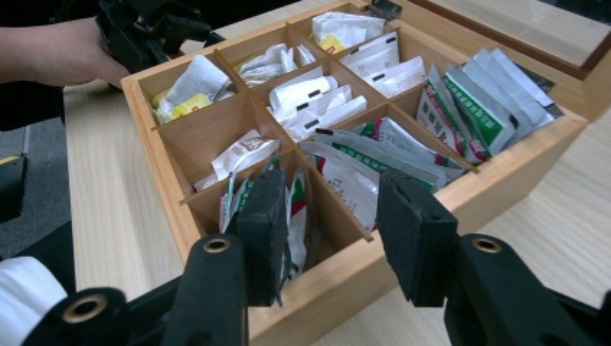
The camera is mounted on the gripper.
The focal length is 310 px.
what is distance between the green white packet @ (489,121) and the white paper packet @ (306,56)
14.9 centimeters
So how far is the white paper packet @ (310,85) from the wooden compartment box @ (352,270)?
15.3 centimeters
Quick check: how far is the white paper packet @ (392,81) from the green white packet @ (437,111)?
5.9 centimeters
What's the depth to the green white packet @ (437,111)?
19.4 centimeters
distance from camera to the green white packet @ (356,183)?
17.8 centimeters
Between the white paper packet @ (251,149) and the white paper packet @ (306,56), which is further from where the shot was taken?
The white paper packet @ (306,56)
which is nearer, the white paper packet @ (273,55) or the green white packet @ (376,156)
The green white packet
